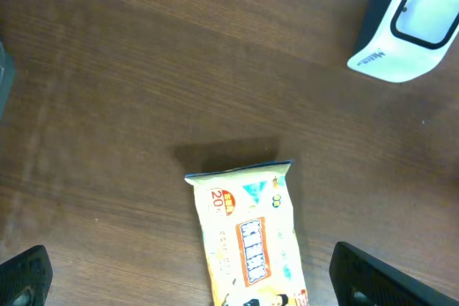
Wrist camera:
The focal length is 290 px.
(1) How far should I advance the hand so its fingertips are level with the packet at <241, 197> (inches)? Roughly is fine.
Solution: 9
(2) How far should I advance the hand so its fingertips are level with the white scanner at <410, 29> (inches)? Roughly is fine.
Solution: 11
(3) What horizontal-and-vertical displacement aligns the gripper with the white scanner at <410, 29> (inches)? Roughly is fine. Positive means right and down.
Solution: +10, -2
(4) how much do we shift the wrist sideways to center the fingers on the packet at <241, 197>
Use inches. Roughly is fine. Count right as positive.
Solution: +2
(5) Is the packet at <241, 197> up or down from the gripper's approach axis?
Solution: down
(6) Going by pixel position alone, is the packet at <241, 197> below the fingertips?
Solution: no
